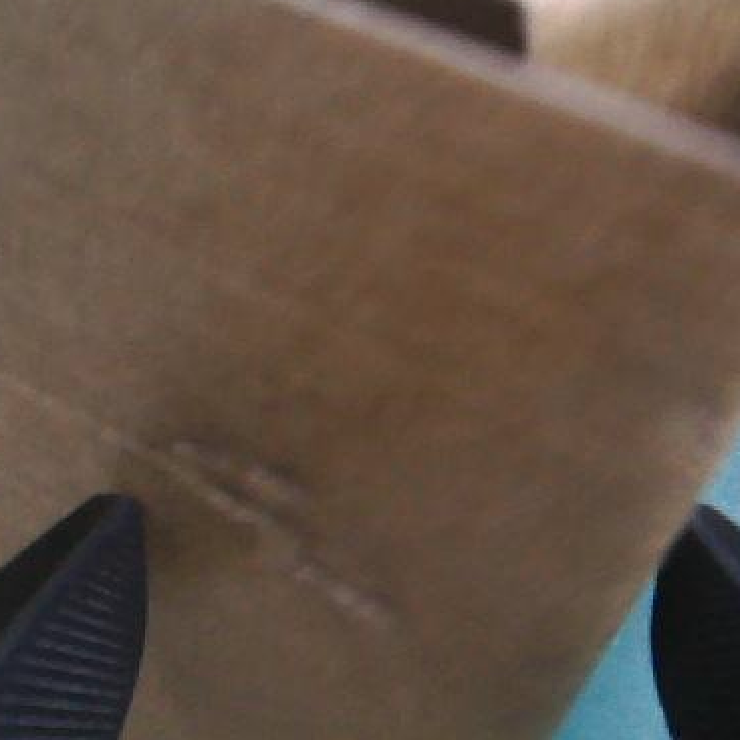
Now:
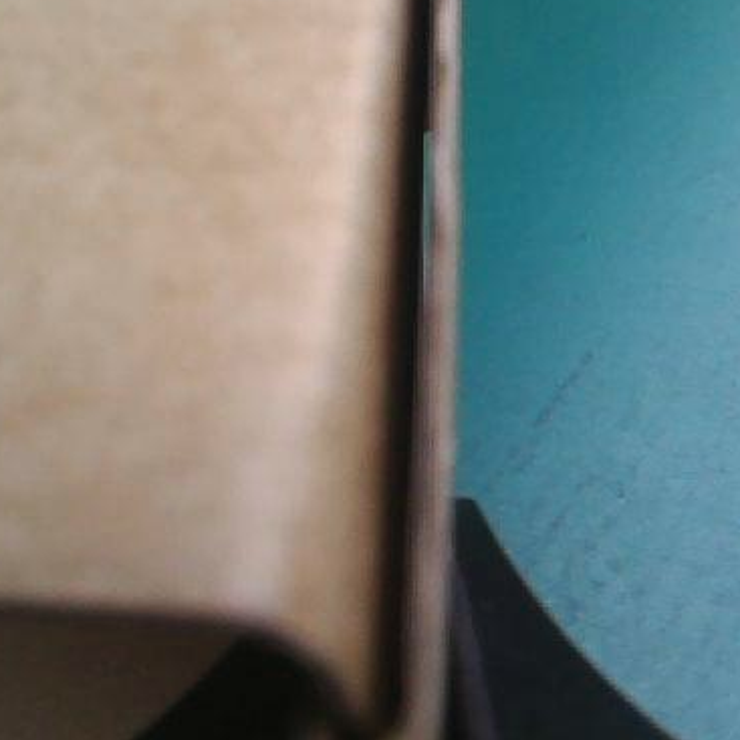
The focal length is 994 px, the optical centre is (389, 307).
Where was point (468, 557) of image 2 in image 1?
on the gripper
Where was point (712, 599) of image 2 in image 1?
out of view
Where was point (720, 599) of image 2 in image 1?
out of view
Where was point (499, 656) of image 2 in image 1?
on the gripper
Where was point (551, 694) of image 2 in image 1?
on the gripper
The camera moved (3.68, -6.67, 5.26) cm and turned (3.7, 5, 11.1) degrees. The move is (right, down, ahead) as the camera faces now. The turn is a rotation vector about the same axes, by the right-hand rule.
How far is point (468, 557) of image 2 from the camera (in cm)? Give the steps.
Same point in image 1: it moves with the camera, so can't triangulate
Depth ≈ 10.3 cm
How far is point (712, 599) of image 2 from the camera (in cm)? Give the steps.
Same point in image 1: out of view, so can't triangulate
Depth ≈ 23.6 cm
